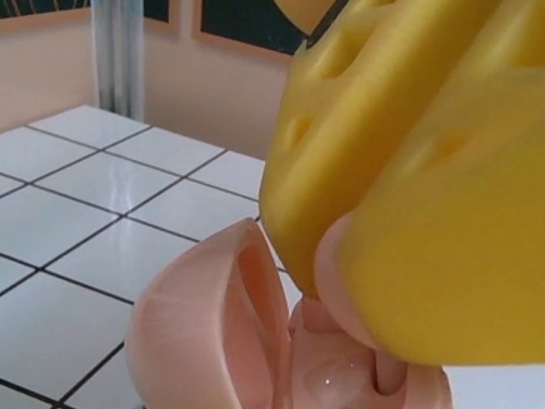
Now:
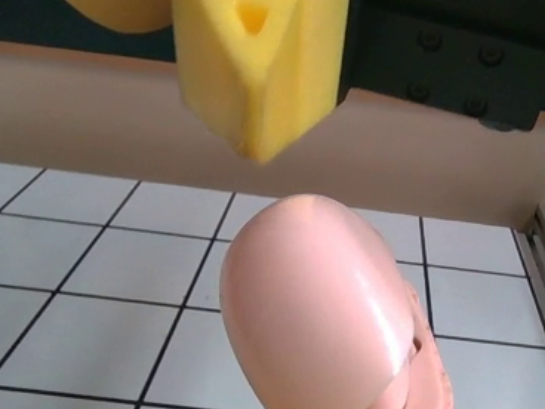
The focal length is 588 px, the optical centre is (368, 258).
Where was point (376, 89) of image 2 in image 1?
moved
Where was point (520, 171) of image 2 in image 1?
out of view
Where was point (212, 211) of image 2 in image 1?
hidden
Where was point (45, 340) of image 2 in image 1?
hidden
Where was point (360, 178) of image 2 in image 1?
hidden
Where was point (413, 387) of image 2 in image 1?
moved
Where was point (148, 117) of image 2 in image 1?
hidden
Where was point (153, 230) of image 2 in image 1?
hidden
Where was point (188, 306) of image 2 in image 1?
hidden
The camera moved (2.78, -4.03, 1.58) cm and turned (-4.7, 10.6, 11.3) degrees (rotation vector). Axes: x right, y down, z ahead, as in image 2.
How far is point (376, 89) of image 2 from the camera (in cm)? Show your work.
Match in image 1: it moved, so can't triangulate
Estimated depth ~ 16.1 cm
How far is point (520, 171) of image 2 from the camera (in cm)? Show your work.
Match in image 1: out of view, so can't triangulate
Estimated depth ~ 67.4 cm
